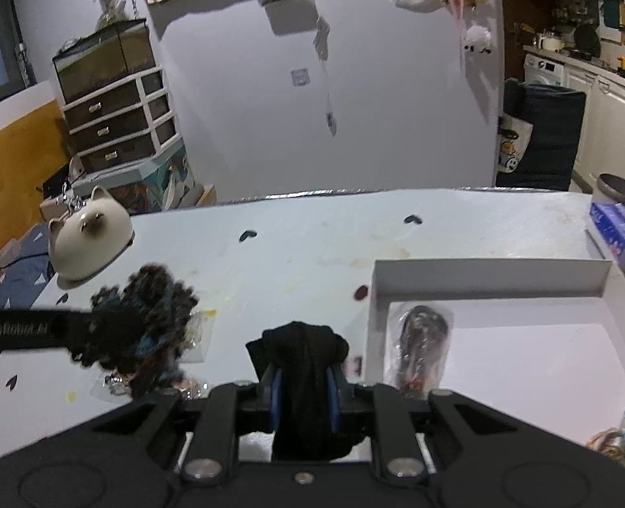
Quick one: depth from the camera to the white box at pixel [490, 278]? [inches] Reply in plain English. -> The white box at pixel [490, 278] appears at a camera distance of 14.2 inches.
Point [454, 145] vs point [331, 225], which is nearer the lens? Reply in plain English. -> Of point [454, 145] and point [331, 225], the shallower in depth is point [331, 225].
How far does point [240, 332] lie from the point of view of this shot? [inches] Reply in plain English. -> Point [240, 332] sits 15.2 inches from the camera.
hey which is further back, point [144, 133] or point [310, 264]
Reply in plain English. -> In terms of distance to the camera, between point [144, 133] and point [310, 264] the larger belongs to point [144, 133].
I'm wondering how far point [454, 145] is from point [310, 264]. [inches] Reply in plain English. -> The segment joining point [310, 264] and point [454, 145] has a length of 36.0 inches.
